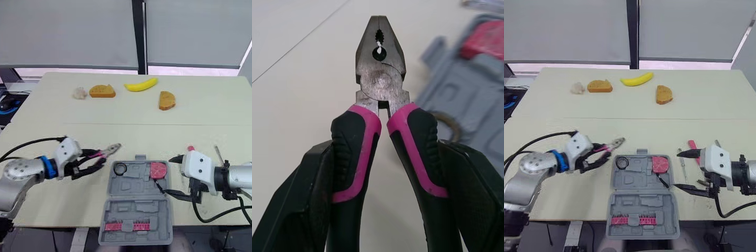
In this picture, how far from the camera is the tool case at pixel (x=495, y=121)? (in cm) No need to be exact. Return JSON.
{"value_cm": 19}
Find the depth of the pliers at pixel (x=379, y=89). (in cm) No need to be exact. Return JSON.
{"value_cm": 10}
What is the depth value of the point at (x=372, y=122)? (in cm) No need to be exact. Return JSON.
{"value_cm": 9}
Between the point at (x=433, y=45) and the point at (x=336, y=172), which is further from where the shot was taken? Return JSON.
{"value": "point at (x=433, y=45)"}
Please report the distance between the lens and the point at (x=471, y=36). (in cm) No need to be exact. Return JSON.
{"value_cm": 23}
